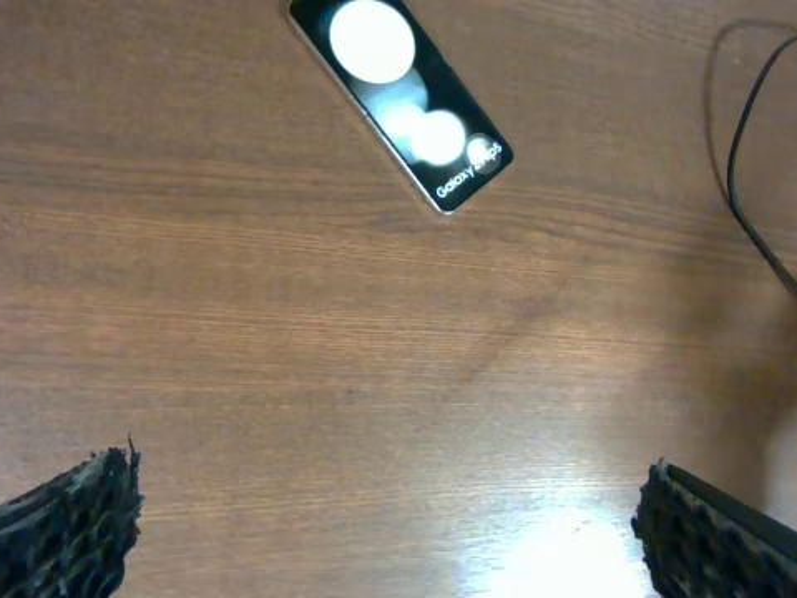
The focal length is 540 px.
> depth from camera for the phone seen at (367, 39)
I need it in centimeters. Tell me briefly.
35cm or so.
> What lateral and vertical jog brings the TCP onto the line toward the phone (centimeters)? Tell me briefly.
2cm left and 7cm up.
